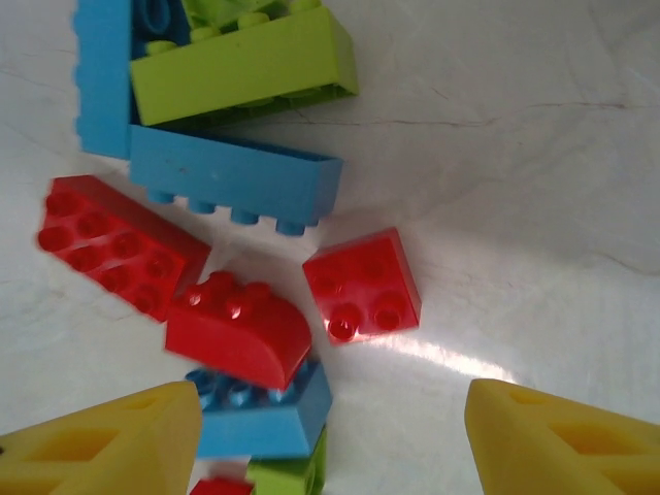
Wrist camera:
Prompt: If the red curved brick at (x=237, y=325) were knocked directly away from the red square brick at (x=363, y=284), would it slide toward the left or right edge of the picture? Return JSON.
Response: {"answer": "left"}

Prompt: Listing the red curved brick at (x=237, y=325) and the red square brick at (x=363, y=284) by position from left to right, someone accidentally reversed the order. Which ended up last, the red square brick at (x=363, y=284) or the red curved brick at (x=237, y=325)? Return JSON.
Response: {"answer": "the red curved brick"}

